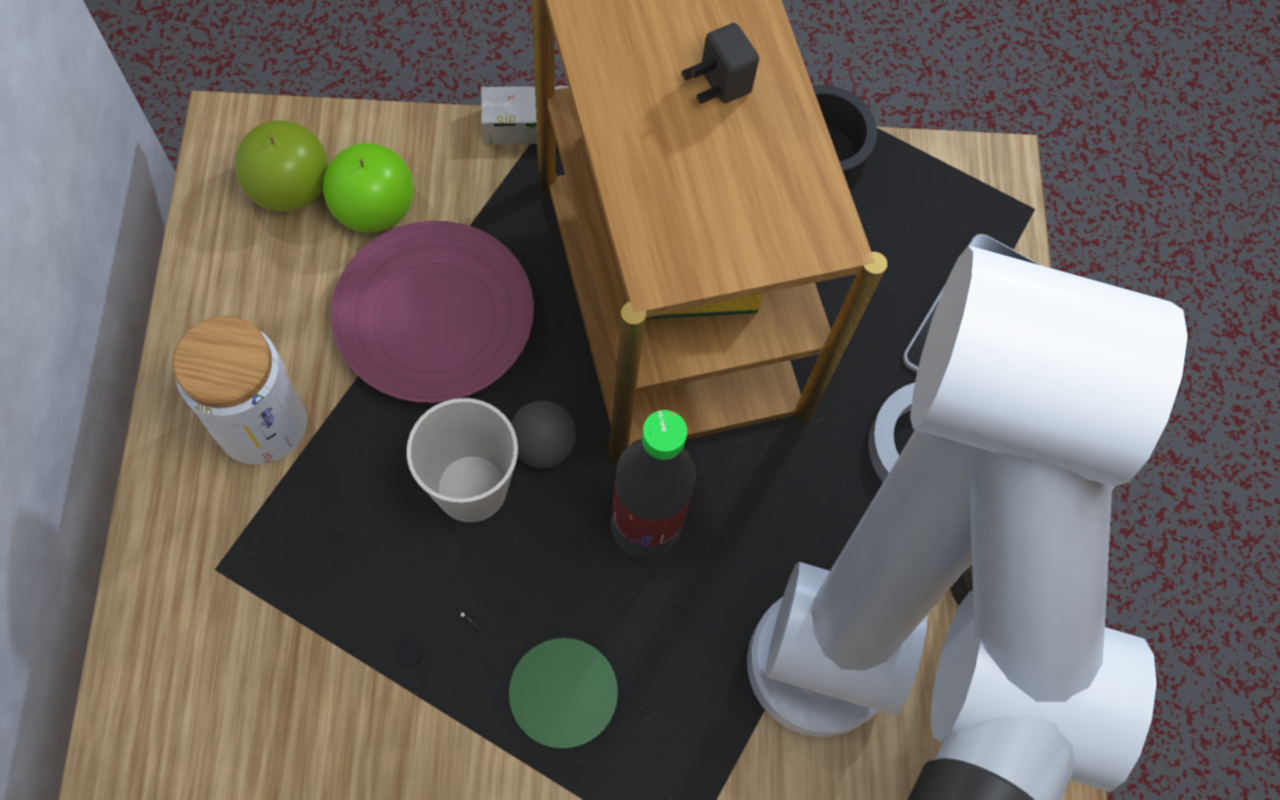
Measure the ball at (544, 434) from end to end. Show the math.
Physical size ≈ 5.5 cm
Edges: (538, 401), (550, 466)
Size in the image = √((550 - 538)² + (466 - 401)²) = 66 px
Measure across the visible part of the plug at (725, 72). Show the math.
Physical size ≈ 4.5 cm
Edges: (705, 42), (740, 96)
Size in the image = √((740 - 705)² + (96 - 42)²) = 64 px
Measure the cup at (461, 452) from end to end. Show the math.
Physical size ≈ 9.2 cm
Edges: (444, 510), (477, 400)
Size in the image = √((477 - 444)² + (510 - 400)²) = 115 px
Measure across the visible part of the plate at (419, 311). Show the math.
Physical size ≈ 17.6 cm
Edges: (331, 311), (532, 311)
Size in the image = 532 - 331 = 201 px
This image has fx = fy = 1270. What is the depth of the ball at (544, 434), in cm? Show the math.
Distance = focal length · physical size / size in the image = 1270 · 5.5 / 66 = 105.8 cm
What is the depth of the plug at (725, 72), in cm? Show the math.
Distance = focal length · physical size / size in the image = 1270 · 4.5 / 64 = 89.3 cm
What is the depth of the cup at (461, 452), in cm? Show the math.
Distance = focal length · physical size / size in the image = 1270 · 9.2 / 115 = 101.6 cm
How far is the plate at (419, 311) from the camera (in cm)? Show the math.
Distance = focal length · physical size / size in the image = 1270 · 17.6 / 201 = 111.2 cm
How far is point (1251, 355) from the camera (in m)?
1.95
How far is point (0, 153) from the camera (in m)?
0.97
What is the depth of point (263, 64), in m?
2.06
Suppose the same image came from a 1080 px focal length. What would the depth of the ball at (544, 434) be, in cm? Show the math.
Distance = focal length · physical size / size in the image = 1080 · 5.5 / 66 = 90.0 cm
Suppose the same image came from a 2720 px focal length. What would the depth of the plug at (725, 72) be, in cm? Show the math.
Distance = focal length · physical size / size in the image = 2720 · 4.5 / 64 = 191.2 cm
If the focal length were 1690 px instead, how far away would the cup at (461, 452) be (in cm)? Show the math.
Distance = focal length · physical size / size in the image = 1690 · 9.2 / 115 = 135.2 cm
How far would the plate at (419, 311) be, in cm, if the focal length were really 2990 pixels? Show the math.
Distance = focal length · physical size / size in the image = 2990 · 17.6 / 201 = 261.8 cm
